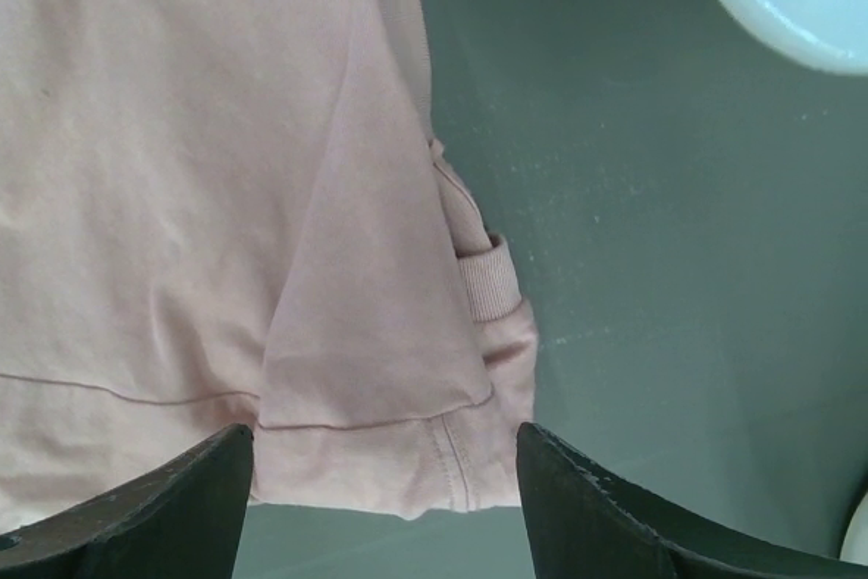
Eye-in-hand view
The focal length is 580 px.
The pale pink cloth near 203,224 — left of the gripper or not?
Yes
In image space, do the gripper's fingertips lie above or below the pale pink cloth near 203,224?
In the picture, the gripper's fingertips are below the pale pink cloth near 203,224.
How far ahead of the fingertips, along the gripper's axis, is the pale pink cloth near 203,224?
Close to 7.7 centimetres.
